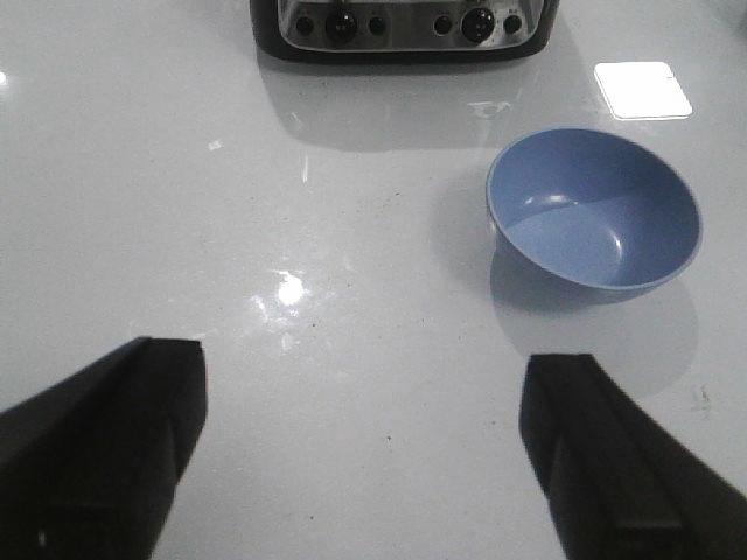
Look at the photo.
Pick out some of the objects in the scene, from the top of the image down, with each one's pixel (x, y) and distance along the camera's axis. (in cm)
- black silver stereo camera: [319, 30]; 48.4 cm
- blue plastic bowl: [592, 210]; 42.8 cm

